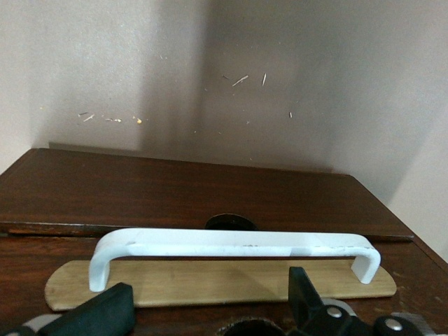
- How far would the fingers have to move in a straight line to touch the pale wooden plate at (x=210, y=280)? Give it in metres. Just the number.
= 0.015
- What left-right and up-down translation of the end effector aligns it with the white bar handle at (x=231, y=243), leaving depth alone? Give it in metres.
= right: 0.013, up: 0.027
